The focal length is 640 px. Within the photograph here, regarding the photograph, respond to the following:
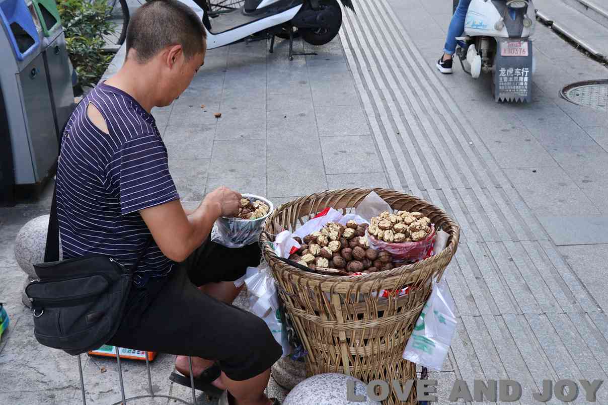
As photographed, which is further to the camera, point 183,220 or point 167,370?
point 167,370

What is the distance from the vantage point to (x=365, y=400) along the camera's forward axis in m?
2.26

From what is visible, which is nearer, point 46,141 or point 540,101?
point 46,141

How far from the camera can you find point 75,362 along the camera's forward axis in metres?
3.17

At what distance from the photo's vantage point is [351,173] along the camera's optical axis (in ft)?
16.1

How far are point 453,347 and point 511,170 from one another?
2.13 metres

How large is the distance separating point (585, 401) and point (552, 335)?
445 millimetres

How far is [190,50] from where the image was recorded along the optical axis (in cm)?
215

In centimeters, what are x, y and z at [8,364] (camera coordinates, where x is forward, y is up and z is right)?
(315, -80, -146)

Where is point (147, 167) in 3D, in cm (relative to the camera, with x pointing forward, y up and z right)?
(201, 11, -49)

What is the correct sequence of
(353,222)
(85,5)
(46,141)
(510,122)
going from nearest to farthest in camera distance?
(353,222)
(46,141)
(510,122)
(85,5)

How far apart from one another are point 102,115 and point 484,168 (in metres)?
3.53

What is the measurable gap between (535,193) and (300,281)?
9.35ft

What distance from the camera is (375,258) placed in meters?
2.48

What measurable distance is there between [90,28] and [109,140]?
546cm

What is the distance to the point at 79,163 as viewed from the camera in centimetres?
207

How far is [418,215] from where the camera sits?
2650mm

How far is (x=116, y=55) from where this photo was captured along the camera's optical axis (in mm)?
7695

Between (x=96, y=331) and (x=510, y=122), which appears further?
(x=510, y=122)

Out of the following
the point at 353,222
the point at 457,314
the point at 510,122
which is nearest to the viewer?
the point at 353,222

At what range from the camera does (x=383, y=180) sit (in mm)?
4781

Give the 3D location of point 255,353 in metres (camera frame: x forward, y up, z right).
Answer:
(2.35, -0.56, -0.18)

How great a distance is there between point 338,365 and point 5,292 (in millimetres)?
2205
